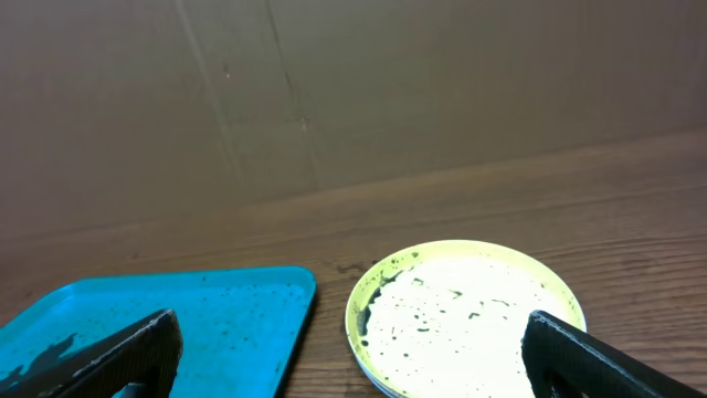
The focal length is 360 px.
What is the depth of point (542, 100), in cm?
52.3
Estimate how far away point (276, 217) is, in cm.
59.5
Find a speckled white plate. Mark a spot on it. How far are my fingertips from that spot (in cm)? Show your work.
Where the fingertips would meet: pixel (349, 329), depth ≈ 9.5 cm
Speckled white plate: pixel (464, 321), depth ≈ 30.1 cm
Forward = object depth - fingertip depth = 30.1 - 9.5 = 20.6 cm
Right of the fingertips ≈ 9.7 cm
Down from the fingertips ≈ 6.9 cm
Straight-line distance = sqrt(forward^2 + right^2 + down^2) = sqrt(20.6^2 + 9.7^2 + 6.9^2) = 23.8 cm
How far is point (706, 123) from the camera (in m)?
0.51
